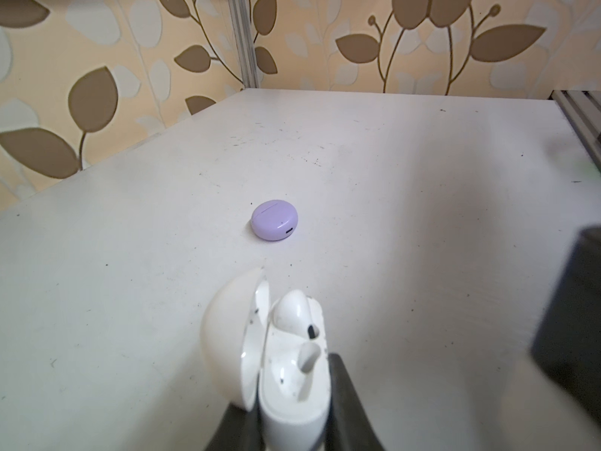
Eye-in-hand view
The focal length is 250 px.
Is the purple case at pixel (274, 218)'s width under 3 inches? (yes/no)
yes

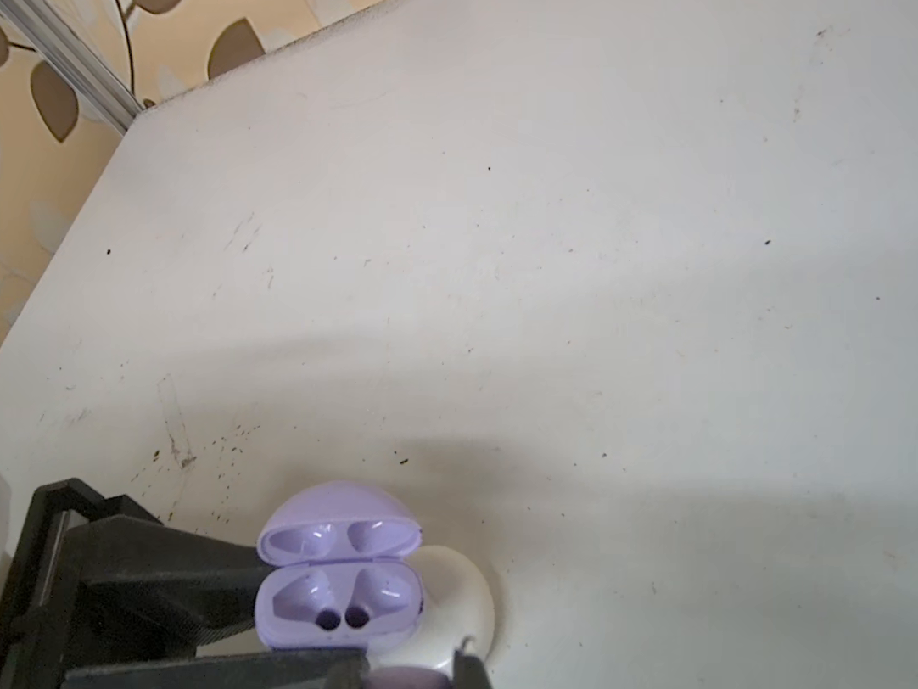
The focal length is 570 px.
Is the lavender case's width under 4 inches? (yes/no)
yes

